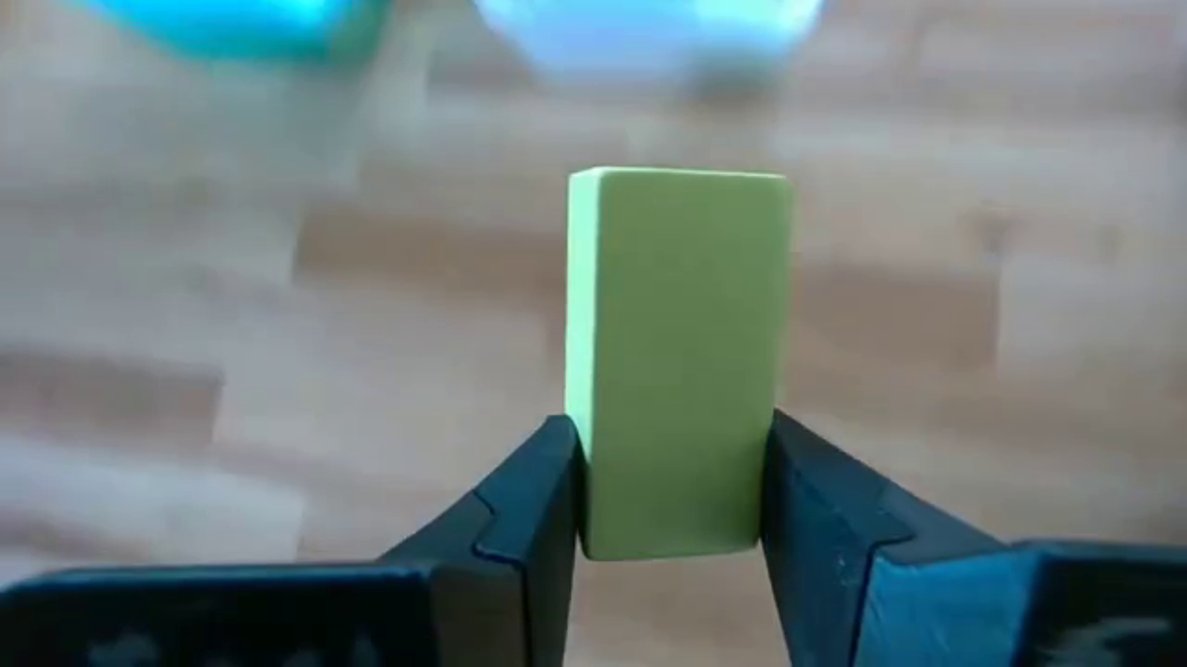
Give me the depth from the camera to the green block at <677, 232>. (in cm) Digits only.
8.3

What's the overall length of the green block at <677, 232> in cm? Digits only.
5.6

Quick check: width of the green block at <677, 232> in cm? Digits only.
3.2

